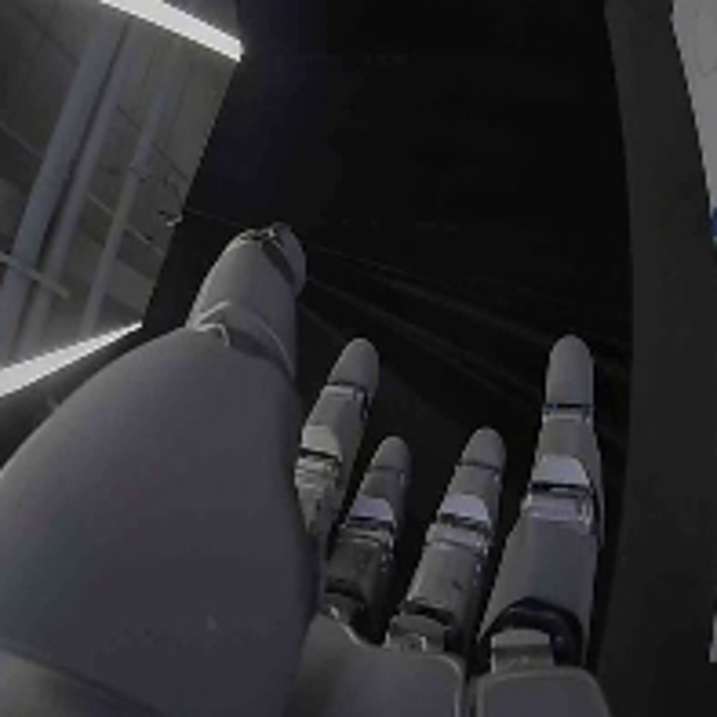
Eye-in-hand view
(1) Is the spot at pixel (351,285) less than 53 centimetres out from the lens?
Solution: no
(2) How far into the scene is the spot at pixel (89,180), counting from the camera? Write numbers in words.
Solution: two hundred thirty-eight centimetres
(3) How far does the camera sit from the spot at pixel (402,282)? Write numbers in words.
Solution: one hundred twenty-eight centimetres
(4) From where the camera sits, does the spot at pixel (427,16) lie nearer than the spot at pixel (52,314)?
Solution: yes
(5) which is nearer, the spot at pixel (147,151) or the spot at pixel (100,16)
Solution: the spot at pixel (100,16)
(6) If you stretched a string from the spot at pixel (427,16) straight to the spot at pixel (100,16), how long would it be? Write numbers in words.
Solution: one hundred ninety centimetres
